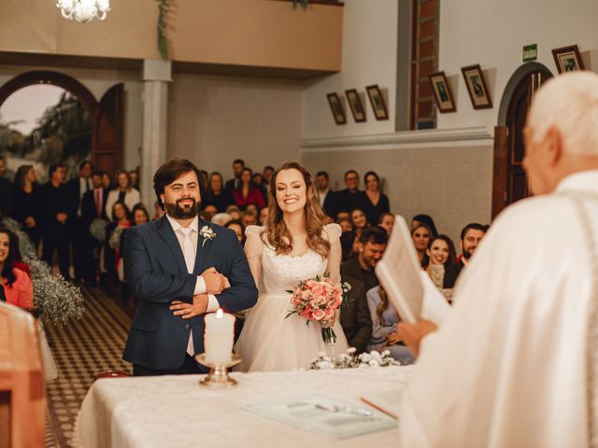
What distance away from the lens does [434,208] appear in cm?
1310

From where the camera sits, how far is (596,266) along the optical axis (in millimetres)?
1886

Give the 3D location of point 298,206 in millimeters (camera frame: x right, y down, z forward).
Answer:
(-3, -96, 5102)

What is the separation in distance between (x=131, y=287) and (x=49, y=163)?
1350 cm

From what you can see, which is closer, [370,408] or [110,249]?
[370,408]

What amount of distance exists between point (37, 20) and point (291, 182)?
10.5m

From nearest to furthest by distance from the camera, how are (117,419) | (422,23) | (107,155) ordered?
(117,419), (422,23), (107,155)

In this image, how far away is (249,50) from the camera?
15.6m

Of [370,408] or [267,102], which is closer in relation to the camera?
[370,408]

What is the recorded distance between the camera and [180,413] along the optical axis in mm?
2535

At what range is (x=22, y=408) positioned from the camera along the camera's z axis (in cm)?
200

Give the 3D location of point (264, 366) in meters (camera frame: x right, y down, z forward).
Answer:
(-0.19, 0.80, 5.16)

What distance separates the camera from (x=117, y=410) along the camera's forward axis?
259 centimetres

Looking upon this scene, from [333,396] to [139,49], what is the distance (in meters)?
12.8

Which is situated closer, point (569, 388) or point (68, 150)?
point (569, 388)

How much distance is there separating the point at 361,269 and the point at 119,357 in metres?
2.96

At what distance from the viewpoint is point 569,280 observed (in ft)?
6.17

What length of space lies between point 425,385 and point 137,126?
1576cm

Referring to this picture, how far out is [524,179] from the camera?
11.2m

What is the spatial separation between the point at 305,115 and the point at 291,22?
8.81ft

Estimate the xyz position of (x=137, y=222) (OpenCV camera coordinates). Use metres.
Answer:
(-2.22, -0.02, 12.72)

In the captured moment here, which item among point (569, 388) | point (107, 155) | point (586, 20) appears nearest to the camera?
point (569, 388)

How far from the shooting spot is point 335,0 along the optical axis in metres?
16.0
